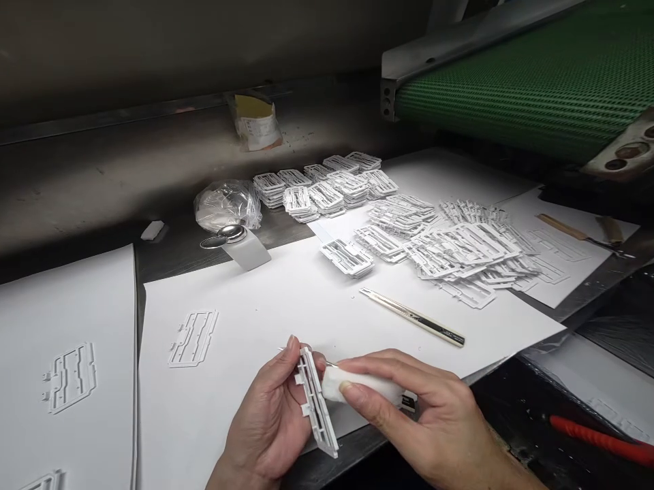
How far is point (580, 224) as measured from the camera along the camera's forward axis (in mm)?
382

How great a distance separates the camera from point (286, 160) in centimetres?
48.2

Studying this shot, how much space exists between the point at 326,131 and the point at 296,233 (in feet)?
1.024

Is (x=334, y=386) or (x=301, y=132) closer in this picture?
(x=334, y=386)

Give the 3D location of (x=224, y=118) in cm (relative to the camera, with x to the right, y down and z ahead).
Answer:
(-17.3, -28.2, 34.9)

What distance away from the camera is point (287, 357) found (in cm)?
20.5

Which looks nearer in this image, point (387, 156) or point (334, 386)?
point (334, 386)

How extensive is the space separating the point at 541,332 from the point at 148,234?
0.663 meters

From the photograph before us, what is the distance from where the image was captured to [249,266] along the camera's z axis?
1.150 ft

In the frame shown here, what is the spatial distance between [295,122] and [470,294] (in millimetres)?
502

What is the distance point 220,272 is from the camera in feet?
1.169

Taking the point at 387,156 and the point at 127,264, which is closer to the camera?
the point at 127,264

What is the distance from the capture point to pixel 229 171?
439mm

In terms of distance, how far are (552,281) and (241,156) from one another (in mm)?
589

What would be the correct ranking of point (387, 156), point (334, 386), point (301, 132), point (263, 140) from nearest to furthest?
point (334, 386), point (263, 140), point (301, 132), point (387, 156)

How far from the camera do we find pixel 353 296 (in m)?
0.315

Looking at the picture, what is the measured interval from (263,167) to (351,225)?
10.40 inches

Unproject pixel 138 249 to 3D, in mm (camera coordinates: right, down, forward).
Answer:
(-384, 12, 422)

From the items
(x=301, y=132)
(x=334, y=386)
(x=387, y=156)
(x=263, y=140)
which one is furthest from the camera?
(x=387, y=156)

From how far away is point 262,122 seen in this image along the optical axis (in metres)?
0.330

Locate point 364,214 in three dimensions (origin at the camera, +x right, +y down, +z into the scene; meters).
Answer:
(0.077, -0.084, 0.443)

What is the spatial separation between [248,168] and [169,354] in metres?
0.447

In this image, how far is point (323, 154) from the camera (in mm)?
523
